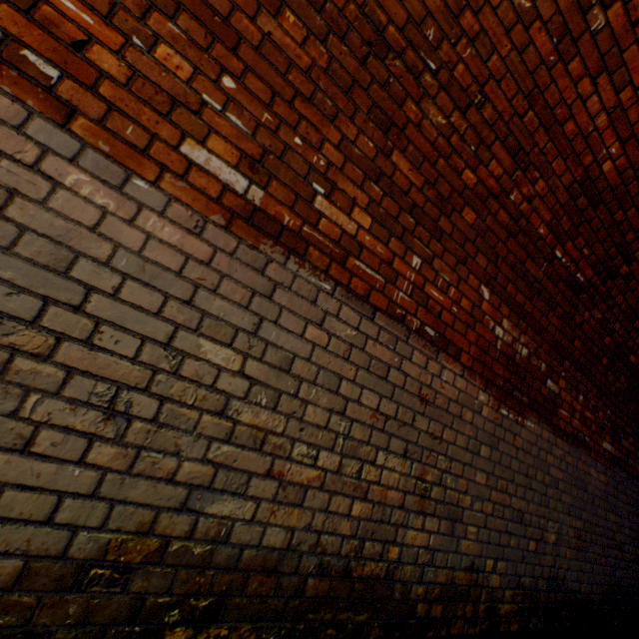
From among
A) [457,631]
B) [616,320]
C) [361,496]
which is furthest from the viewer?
[616,320]

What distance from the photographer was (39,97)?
42.6 inches

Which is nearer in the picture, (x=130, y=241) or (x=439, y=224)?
(x=130, y=241)

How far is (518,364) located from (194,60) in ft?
9.92

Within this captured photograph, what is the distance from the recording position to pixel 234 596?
1316mm

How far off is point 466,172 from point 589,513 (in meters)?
3.79

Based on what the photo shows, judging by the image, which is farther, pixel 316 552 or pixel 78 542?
pixel 316 552

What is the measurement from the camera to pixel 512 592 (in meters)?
2.46

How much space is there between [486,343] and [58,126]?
2.74 m

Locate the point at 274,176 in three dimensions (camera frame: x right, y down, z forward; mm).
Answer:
(-220, -694, 1548)

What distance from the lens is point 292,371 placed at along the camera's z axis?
5.08ft

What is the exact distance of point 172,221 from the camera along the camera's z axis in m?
1.29

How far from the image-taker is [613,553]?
12.1 feet

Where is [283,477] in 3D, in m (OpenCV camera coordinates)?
(-0.17, 0.73, 1.48)

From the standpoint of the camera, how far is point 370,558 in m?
1.73

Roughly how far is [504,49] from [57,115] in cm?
241

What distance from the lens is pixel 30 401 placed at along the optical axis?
102 cm

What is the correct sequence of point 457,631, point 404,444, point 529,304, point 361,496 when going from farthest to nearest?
1. point 529,304
2. point 457,631
3. point 404,444
4. point 361,496

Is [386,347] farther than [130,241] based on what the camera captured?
Yes

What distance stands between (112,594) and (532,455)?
3100mm

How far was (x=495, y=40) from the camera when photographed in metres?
1.92

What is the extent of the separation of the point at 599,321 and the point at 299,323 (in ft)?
11.7

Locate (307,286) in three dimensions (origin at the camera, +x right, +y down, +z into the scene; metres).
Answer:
(-0.06, -0.17, 1.63)
